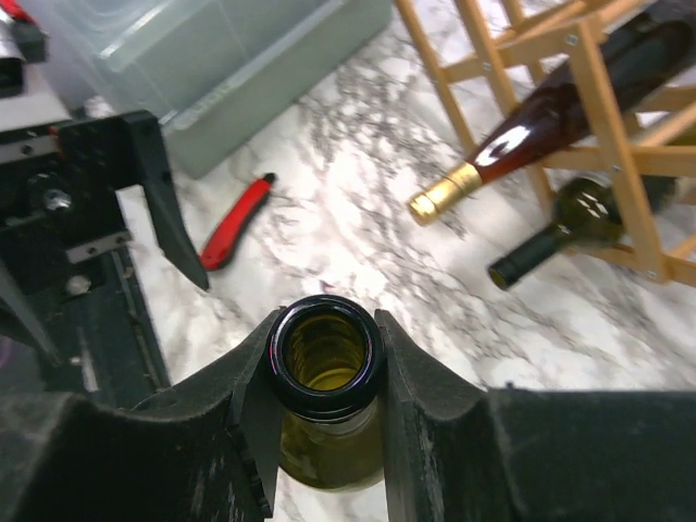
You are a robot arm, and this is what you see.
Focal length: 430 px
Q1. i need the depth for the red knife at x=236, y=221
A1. 0.541 m

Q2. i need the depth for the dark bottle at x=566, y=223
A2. 0.388 m

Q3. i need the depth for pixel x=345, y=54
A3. 0.637 m

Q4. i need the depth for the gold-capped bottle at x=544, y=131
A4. 0.361 m

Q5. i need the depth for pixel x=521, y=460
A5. 0.033 m

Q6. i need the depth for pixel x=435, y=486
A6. 0.060 m

